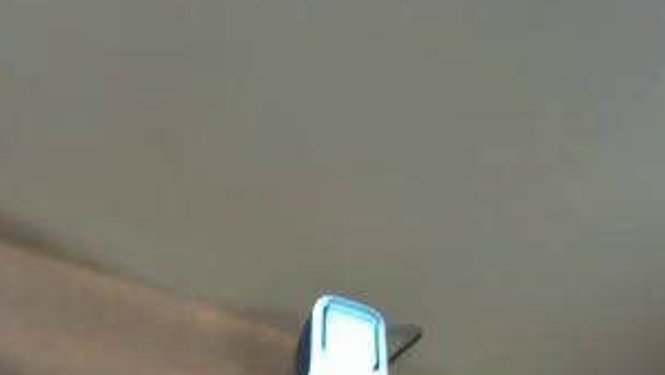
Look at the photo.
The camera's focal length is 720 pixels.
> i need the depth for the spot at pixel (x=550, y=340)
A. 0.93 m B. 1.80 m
A.
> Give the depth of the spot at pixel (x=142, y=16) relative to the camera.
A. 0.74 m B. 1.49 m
A.
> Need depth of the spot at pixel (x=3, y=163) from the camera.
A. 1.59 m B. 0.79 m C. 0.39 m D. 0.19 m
B.
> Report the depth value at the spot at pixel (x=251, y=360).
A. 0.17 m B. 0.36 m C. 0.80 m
C.
